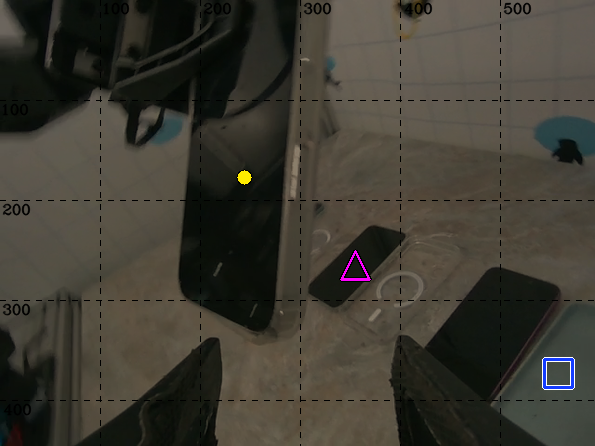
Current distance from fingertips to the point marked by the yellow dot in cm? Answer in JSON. {"answer_cm": 6.2}
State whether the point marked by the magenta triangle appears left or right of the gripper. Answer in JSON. {"answer": "right"}
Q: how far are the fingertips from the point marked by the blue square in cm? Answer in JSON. {"answer_cm": 29.9}
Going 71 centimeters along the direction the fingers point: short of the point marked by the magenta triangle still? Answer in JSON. {"answer": false}
